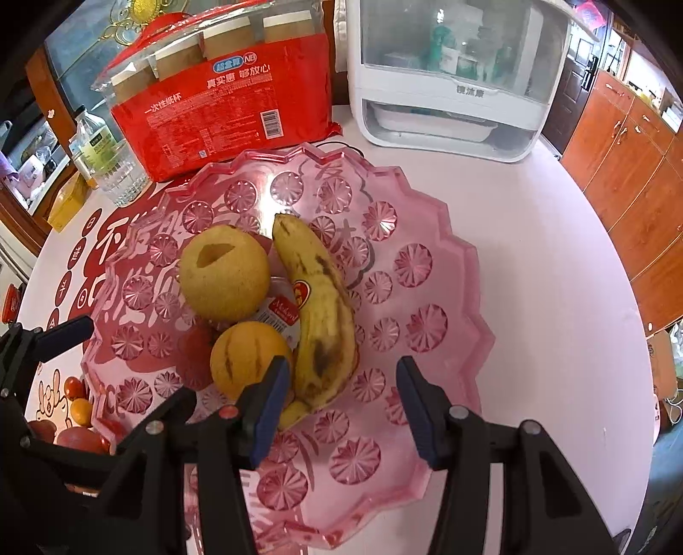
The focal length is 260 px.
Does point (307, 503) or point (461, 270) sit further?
point (461, 270)

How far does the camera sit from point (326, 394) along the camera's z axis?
0.451ft

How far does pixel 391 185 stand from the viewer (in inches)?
6.72

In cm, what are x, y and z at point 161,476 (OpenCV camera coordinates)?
(-5.0, 5.0, 4.5)

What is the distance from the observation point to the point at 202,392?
0.160 m

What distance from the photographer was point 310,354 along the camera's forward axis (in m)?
0.142

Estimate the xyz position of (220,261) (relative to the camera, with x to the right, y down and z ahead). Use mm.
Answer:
(-76, -20, 149)

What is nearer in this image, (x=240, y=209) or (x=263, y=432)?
(x=263, y=432)

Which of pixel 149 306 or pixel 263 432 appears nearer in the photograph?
pixel 263 432

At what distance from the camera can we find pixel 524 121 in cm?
19.8

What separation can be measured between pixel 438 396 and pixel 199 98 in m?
0.343

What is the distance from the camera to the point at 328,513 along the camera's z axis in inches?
3.35

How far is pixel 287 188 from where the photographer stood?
0.201 m

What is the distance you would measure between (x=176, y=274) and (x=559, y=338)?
34.3 cm

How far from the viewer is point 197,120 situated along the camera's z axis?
223 mm

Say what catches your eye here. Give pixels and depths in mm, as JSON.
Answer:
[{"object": "pink scalloped plastic fruit tray", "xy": [435, 238], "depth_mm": 152}, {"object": "small yellow striped fruit", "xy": [246, 358], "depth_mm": 128}, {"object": "spotted banana", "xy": [320, 311], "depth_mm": 151}, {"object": "yellow pear", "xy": [224, 277], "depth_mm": 147}]

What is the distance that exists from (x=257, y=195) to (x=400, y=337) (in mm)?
162

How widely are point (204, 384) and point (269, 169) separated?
0.179 m
